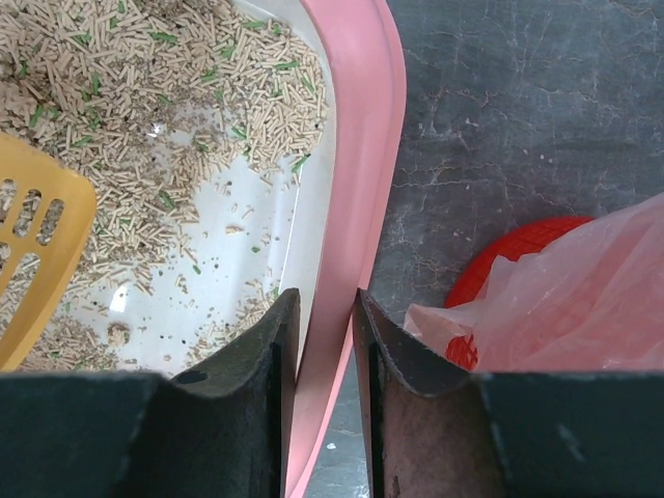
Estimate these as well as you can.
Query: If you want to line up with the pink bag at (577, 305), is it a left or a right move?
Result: right
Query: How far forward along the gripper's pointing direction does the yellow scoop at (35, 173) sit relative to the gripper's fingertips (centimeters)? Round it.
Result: roughly 4 cm
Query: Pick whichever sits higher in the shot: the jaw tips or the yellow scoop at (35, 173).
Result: the yellow scoop at (35, 173)
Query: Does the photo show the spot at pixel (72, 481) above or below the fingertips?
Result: below
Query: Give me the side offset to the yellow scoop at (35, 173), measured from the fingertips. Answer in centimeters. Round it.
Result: left 11 cm
